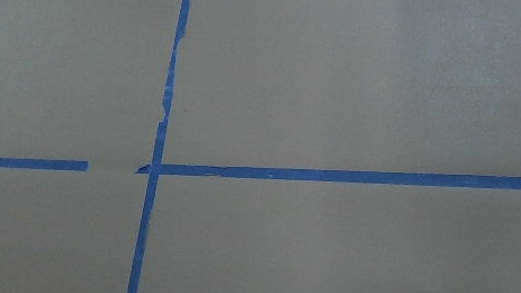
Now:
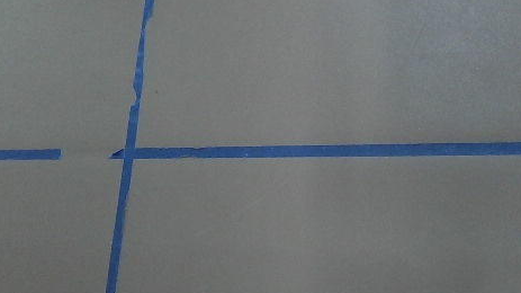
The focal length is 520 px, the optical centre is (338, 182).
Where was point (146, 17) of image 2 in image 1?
[179, 37]
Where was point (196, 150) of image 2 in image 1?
[220, 169]
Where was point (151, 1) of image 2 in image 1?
[184, 22]
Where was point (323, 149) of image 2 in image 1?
[346, 174]
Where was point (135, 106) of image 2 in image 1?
[163, 123]
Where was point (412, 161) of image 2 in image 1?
[433, 191]
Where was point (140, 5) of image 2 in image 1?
[173, 25]
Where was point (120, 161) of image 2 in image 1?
[146, 176]
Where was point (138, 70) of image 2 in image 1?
[168, 88]
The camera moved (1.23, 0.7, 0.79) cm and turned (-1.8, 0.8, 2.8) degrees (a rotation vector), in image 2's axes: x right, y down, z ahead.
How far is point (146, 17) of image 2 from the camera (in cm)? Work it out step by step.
Same point in image 1: (179, 37)
Lens distortion: small
Corrected for the turn = (179, 37) rotated by (1.8, -0.8, -2.8) degrees = (162, 27)
Disparity in x = 162 - 146 = 16 px
Pixels from centre = 162 - 338 = -176 px
Depth = (focal length * move right - pixels from centre * move ahead) / disparity = (520 * 1.23 - (-176) * 0.79) / 16 = (639.6 - (-139.04)) / 16 = 778.64 / 16 = 48.7 cm
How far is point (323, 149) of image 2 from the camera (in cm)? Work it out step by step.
Same point in image 1: (346, 174)
Lens distortion: small
Corrected for the turn = (346, 174) rotated by (1.8, -0.8, -2.8) degrees = (338, 157)
Disparity in x = 338 - 323 = 15 px
Pixels from centre = 338 - 338 = 0 px
Depth = (focal length * move right - pixels from centre * move ahead) / disparity = (520 * 1.23 - 0 * 0.79) / 15 = (639.6 - 0) / 15 = 639.6 / 15 = 42.6 cm
